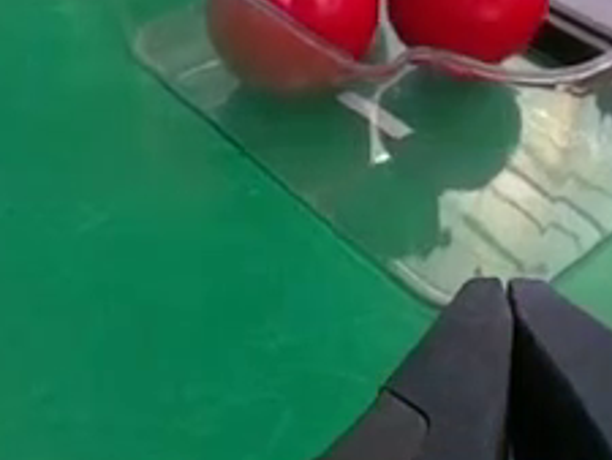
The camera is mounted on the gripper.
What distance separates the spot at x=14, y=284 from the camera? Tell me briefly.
About 0.311 m.
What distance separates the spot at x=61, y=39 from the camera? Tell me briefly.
About 0.420 m.
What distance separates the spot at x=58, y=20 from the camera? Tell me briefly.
About 0.432 m.
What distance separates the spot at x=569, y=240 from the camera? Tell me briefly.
About 0.319 m.
